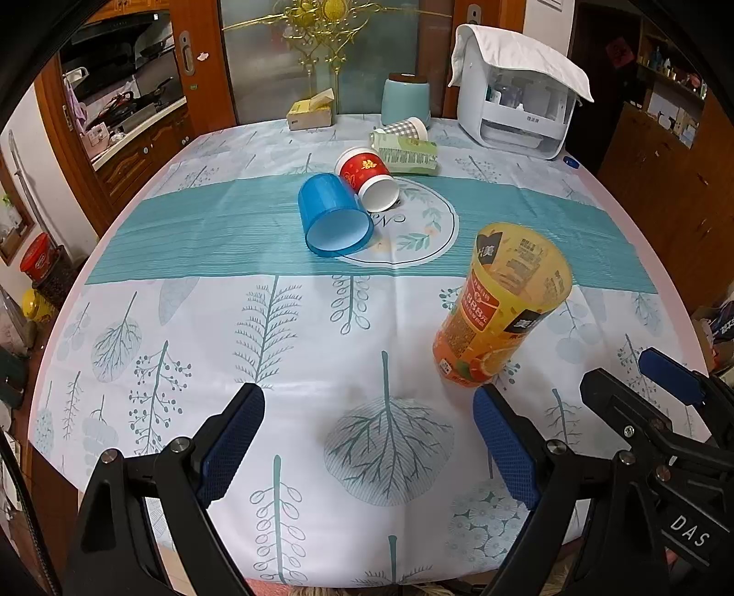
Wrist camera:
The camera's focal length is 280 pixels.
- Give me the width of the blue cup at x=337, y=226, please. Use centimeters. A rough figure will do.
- 6 centimeters
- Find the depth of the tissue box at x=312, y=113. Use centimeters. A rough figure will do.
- 52 centimeters
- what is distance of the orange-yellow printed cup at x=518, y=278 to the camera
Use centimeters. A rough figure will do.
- 18 centimeters
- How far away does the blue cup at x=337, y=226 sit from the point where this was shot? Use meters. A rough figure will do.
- 0.28 meters
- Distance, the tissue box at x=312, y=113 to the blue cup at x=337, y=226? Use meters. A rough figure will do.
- 0.45 meters
